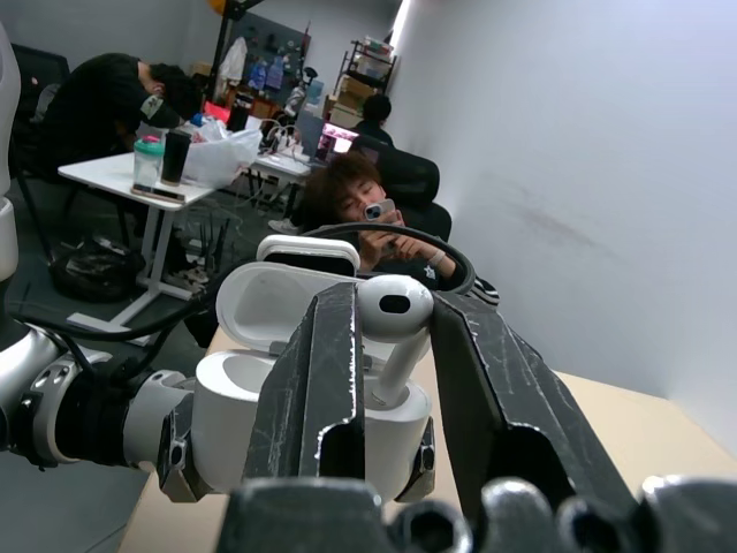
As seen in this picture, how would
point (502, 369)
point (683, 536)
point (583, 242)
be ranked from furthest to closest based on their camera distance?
point (583, 242), point (502, 369), point (683, 536)

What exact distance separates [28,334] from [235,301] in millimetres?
196

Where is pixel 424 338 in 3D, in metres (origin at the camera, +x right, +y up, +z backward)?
(0.015, -0.015, -0.109)

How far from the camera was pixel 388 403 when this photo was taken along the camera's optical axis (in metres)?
0.127

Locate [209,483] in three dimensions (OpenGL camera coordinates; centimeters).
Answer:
(-6.1, -8.4, -18.0)

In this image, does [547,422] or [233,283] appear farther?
[233,283]

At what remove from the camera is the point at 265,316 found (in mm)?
161

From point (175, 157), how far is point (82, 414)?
145.0 cm

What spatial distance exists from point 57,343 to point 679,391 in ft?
2.960

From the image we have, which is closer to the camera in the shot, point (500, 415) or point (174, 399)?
point (500, 415)

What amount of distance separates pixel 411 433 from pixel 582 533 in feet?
0.266

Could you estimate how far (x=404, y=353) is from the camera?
11.6 centimetres

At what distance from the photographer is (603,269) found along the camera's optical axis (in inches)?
39.74

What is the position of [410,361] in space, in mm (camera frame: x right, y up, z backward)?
(12, -22, -114)

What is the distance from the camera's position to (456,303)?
0.288ft

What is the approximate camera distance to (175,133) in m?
1.535

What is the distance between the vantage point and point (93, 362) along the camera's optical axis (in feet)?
0.913

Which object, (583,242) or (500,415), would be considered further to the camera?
(583,242)

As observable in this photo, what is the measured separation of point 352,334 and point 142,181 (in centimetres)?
162.3

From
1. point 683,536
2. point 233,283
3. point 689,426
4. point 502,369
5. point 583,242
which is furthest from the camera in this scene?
point 583,242

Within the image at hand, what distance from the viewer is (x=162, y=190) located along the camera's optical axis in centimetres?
150.7

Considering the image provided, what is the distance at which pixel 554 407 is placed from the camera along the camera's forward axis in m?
0.062
